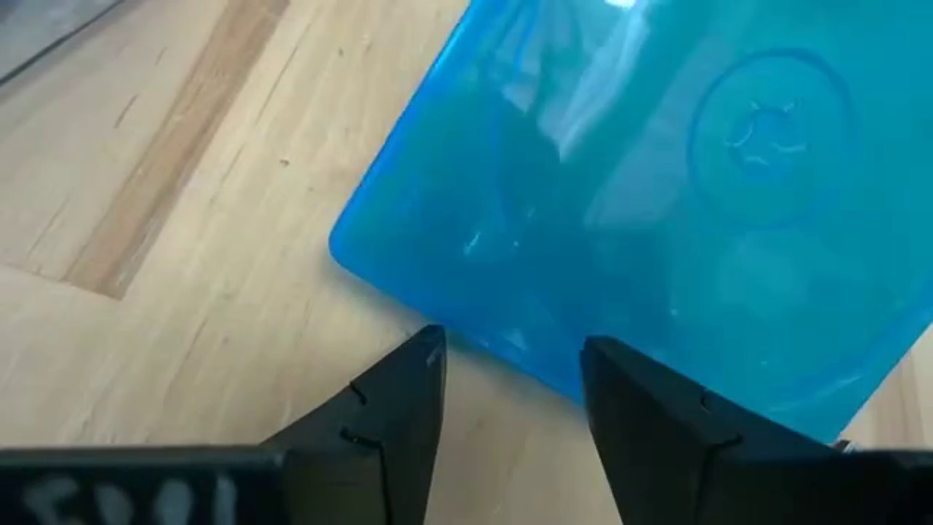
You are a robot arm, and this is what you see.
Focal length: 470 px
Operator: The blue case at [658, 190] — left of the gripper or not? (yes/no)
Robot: no
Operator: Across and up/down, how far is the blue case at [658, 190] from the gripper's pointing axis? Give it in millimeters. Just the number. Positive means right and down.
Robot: (33, -35)
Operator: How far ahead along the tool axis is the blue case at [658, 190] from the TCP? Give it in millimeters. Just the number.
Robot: 13
